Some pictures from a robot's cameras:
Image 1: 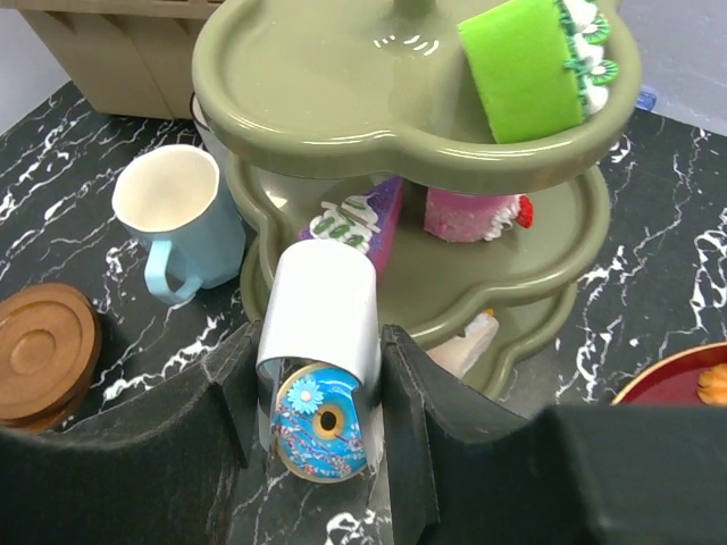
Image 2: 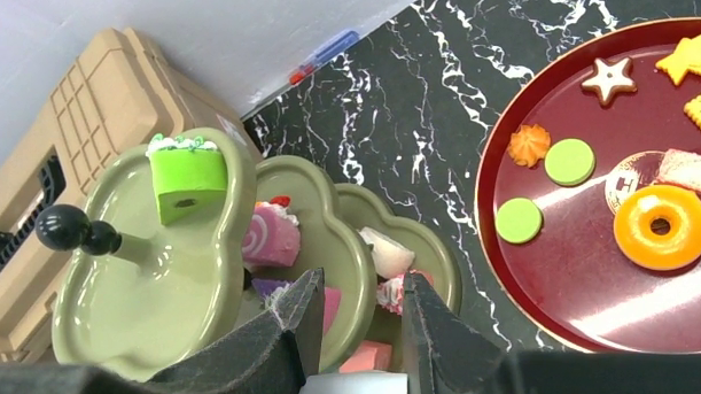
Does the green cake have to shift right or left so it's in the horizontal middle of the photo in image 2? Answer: right
